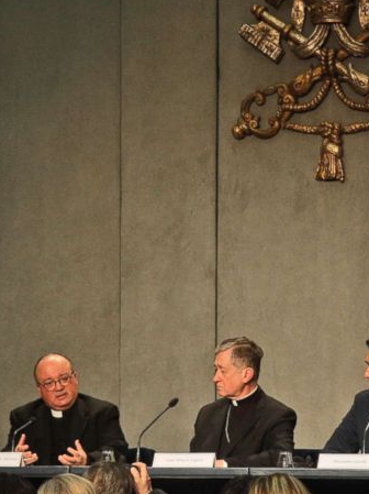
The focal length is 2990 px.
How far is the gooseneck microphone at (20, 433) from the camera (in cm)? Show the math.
Edges: (33, 416), (9, 450)
Physical size across the view ≈ 17.9 cm
Size in pixels = √((33 - 9)² + (450 - 416)²) = 42 px
Depth = focal length · physical size / size in pixels = 2990 · 17.9 / 42 = 1274.3 cm
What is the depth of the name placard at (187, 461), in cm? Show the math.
Edges: (153, 460), (215, 460)
Physical size across the view ≈ 22.1 cm
Size in pixels = 215 - 153 = 62 px
Depth = focal length · physical size / size in pixels = 2990 · 22.1 / 62 = 1065.8 cm
